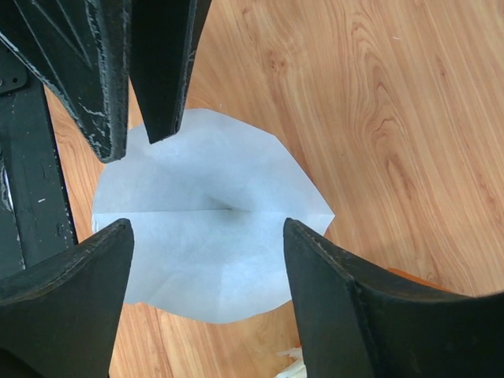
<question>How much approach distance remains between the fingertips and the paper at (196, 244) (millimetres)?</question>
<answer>16 millimetres</answer>
